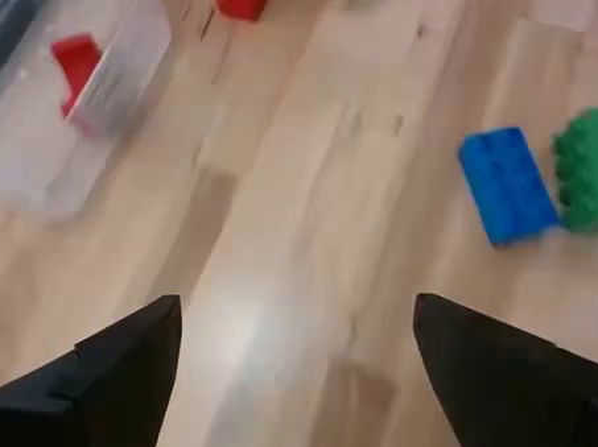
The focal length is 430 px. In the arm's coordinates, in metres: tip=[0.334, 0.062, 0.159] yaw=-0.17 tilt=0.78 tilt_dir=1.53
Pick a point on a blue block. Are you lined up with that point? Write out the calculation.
Blue block: at (507, 185)
Spot straight below the gripper: (310, 379)
Offset right in the picture ≈ 0.118 m
Offset up in the picture ≈ 0.100 m
Picture right, in the arm's axes = (cos(yaw), sin(yaw)) = (cos(-0.17), sin(-0.17)) = (0.986, -0.169)
Picture up, in the arm's axes = (-sin(yaw), cos(yaw)) = (0.169, 0.986)
Move = offset right * picture right + offset up * picture up = 0.118 * (0.986, -0.169) + 0.100 * (0.169, 0.986) = (0.133, 0.079) m
Goal = tip + move = (0.334, 0.062) + (0.133, 0.079) = (0.467, 0.141) m
Distance to move = sqrt(0.133^2 + 0.079^2) = 0.155 m
Lined up (within 0.02 m)? 0.155 >= 0.02, so no
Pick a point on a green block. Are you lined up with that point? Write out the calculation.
Green block: at (596, 168)
Spot straight below the gripper: (310, 379)
Offset right in the picture ≈ 0.161 m
Offset up in the picture ≈ 0.103 m
Picture right, in the arm's axes = (cos(yaw), sin(yaw)) = (cos(-0.17), sin(-0.17)) = (0.986, -0.169)
Picture up, in the arm's axes = (-sin(yaw), cos(yaw)) = (0.169, 0.986)
Move = offset right * picture right + offset up * picture up = 0.161 * (0.986, -0.169) + 0.103 * (0.169, 0.986) = (0.176, 0.074) m
Goal = tip + move = (0.334, 0.062) + (0.176, 0.074) = (0.510, 0.136) m
Distance to move = sqrt(0.176^2 + 0.074^2) = 0.191 m
Lined up (within 0.02 m)? 0.191 >= 0.02, so no
